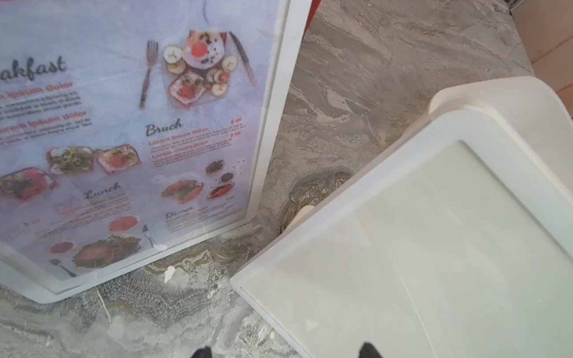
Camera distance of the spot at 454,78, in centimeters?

It's about 44.1cm away.

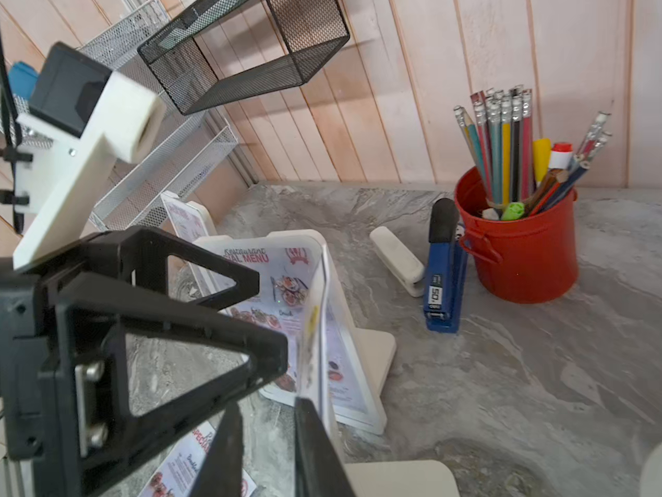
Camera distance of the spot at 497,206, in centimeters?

It's about 39.1cm away.

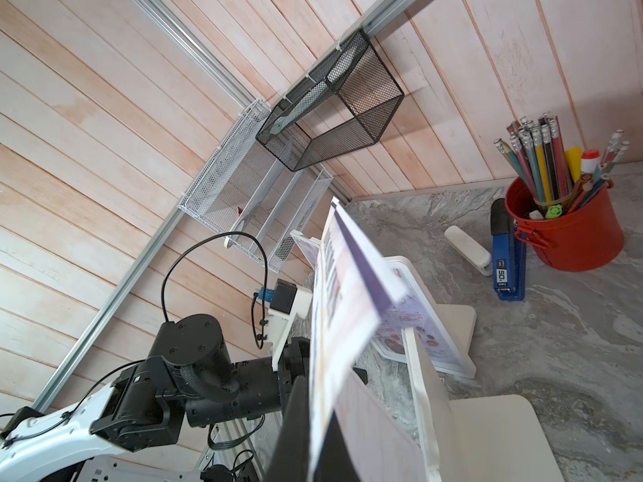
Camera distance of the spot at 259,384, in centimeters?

It's about 29.7cm away.

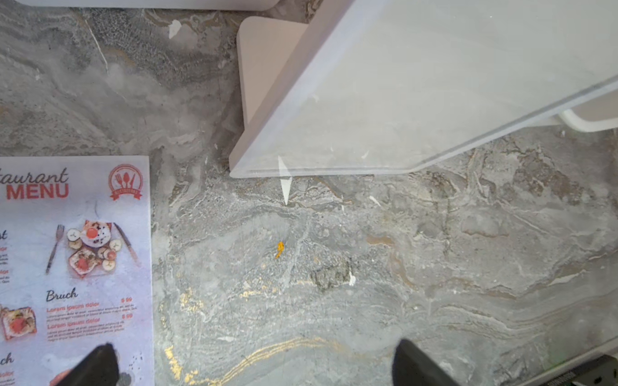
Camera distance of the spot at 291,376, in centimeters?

It's about 24.2cm away.

